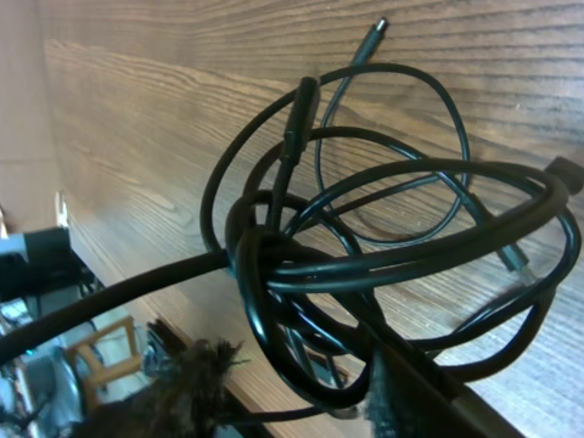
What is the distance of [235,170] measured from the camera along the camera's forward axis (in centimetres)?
37.8

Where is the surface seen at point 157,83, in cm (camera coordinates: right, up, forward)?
(-15.2, 15.4, 44.7)

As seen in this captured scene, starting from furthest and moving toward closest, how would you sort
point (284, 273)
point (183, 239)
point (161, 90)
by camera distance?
point (183, 239), point (161, 90), point (284, 273)

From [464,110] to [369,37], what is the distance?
0.251 ft

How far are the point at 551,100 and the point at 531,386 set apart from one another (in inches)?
6.22

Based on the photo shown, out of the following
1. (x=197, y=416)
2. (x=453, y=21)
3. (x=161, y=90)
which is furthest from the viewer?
(x=161, y=90)

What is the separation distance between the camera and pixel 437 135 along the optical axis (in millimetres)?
230

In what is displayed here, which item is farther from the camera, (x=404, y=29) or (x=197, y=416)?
(x=404, y=29)

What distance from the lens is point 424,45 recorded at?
0.733 ft

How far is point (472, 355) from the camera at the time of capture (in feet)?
0.801

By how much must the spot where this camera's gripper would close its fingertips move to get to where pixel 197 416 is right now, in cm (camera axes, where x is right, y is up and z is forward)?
(-2.0, -0.5, -1.6)

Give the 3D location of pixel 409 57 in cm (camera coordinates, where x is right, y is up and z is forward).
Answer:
(7.0, 9.5, 23.1)

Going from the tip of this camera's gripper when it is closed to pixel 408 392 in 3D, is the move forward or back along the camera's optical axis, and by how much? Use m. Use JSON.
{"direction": "back", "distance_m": 0.025}

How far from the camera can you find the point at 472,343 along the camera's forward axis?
9.54 inches

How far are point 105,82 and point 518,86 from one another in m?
0.531

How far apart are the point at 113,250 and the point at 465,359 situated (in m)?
0.601

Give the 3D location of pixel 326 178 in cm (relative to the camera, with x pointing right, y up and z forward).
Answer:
(2.6, 3.1, 29.8)

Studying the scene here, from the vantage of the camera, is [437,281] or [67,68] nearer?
[437,281]

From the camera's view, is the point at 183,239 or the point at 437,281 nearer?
the point at 437,281

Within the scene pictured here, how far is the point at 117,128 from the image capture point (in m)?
0.555

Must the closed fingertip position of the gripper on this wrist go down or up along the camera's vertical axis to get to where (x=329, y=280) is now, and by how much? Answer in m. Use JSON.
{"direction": "up", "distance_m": 0.019}

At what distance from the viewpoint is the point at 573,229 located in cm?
18.2

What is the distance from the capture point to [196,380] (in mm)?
75

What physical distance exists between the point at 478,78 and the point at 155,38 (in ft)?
1.167

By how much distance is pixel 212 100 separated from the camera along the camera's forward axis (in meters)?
0.380

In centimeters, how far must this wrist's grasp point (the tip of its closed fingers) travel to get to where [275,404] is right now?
36.3

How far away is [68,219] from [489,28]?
873 mm
